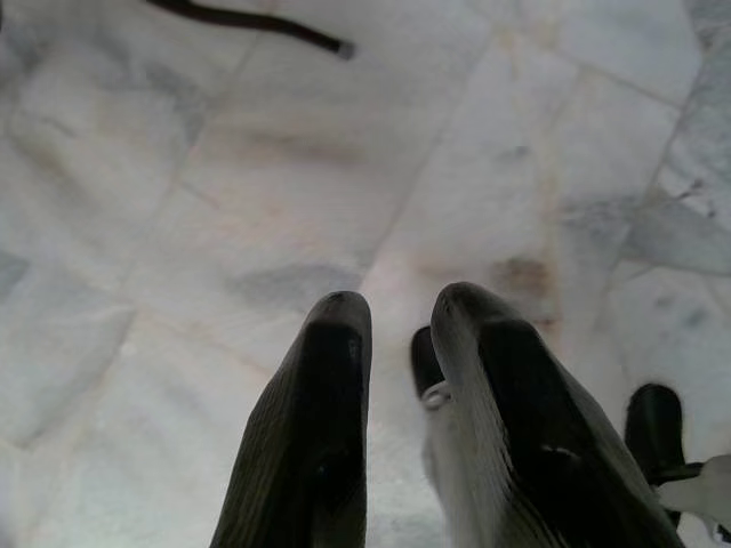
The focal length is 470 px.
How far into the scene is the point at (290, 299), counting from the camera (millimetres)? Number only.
678
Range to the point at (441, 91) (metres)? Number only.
0.728
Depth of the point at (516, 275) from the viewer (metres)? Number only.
0.686
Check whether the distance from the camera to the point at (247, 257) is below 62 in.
yes
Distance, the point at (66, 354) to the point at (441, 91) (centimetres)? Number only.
69.5
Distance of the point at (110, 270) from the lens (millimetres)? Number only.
691
